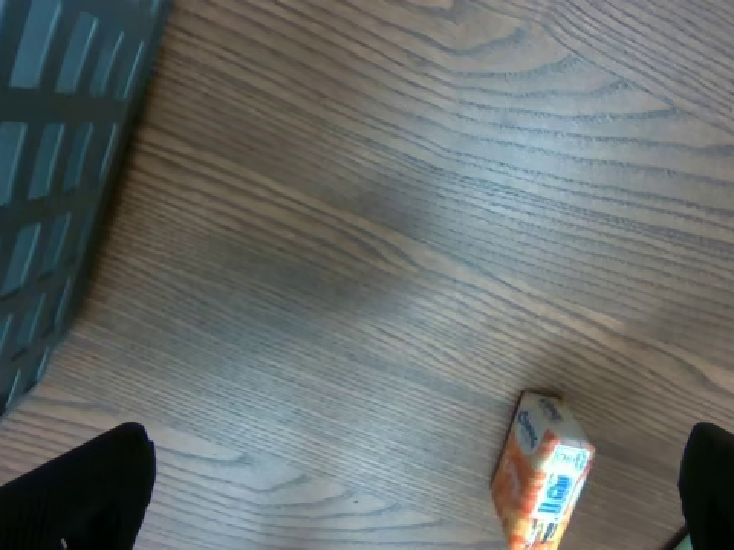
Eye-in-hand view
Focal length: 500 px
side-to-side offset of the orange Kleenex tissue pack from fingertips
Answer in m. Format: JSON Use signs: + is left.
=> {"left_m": -0.072}
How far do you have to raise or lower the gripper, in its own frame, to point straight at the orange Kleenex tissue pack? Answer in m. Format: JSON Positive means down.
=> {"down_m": 0.121}
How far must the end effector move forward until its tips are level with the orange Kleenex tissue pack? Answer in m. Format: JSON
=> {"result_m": 0.118}
